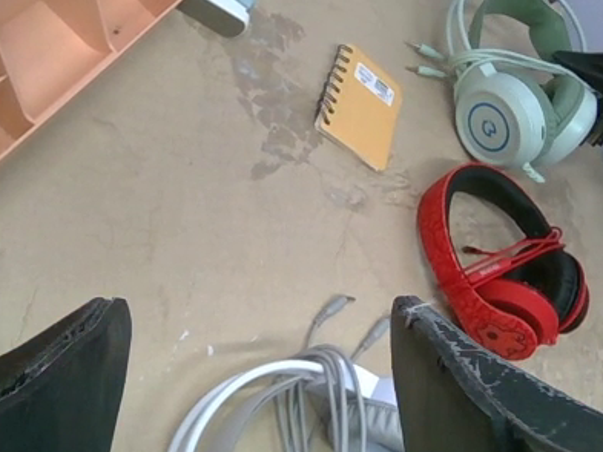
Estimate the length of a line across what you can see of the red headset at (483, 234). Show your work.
Actual span ≈ 17.5 cm
Opposite edges: (446, 174), (549, 343)
Span in the image = √((549 - 446)² + (343 - 174)²) = 198 px
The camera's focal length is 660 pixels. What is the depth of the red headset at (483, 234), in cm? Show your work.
Distance = focal length × actual span / span in the image = 660 × 17.5 / 198 = 58.3 cm
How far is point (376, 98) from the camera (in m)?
0.627
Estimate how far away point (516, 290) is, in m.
0.561
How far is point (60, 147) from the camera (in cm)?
43.4
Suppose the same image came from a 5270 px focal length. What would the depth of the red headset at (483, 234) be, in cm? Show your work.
Distance = focal length × actual span / span in the image = 5270 × 17.5 / 198 = 465.8 cm
